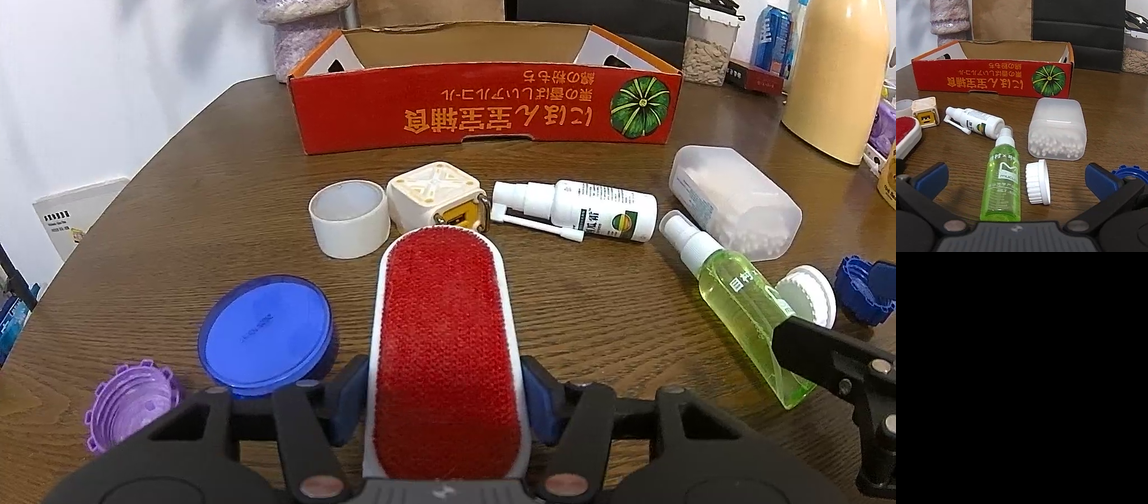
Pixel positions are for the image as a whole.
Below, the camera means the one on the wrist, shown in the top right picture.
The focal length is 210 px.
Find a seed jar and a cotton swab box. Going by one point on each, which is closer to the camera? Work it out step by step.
Seed jar: pixel (1138, 52), depth ≈ 50.4 cm
Cotton swab box: pixel (1058, 128), depth ≈ 22.3 cm
Compare the depths: 22.3 < 50.4
Closer: cotton swab box
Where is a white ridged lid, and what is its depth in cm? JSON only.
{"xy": [1038, 182], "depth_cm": 16.4}
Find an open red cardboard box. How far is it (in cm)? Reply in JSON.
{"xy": [989, 80], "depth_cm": 38.0}
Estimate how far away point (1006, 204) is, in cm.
14.9
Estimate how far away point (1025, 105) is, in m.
0.355
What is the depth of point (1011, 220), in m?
0.143
